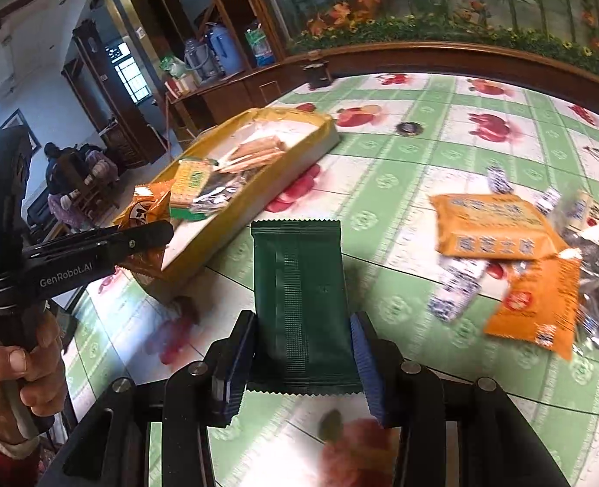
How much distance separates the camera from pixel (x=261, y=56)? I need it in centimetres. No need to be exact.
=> ~125 cm.
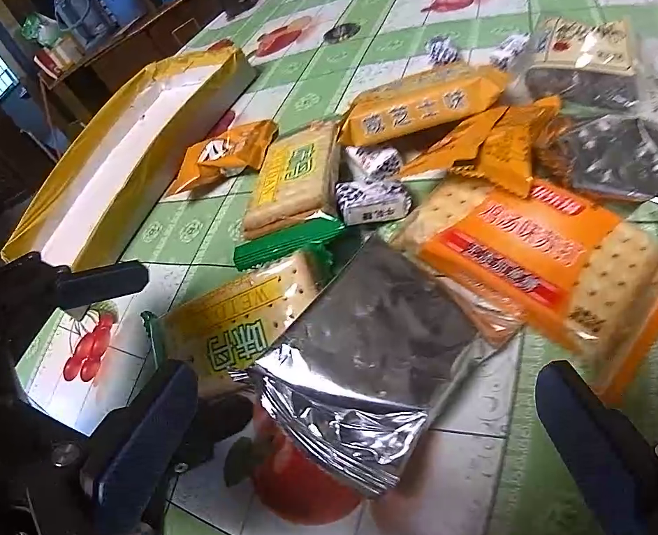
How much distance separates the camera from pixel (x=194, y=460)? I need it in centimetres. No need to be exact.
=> ~13 cm.
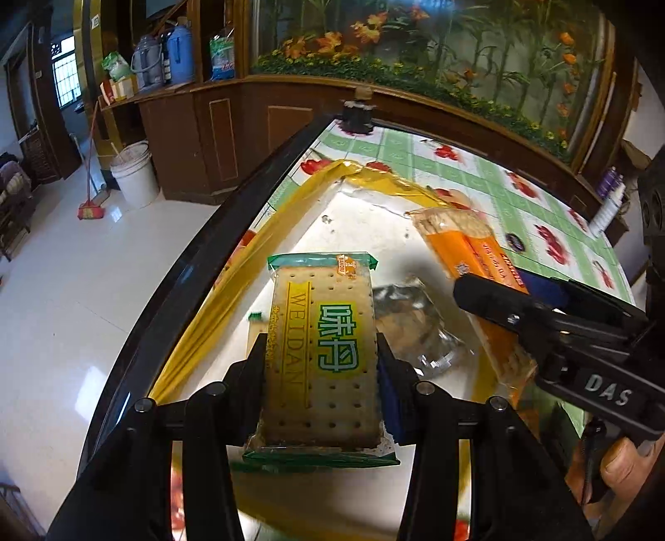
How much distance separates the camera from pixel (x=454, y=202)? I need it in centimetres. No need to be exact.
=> ~32 cm.
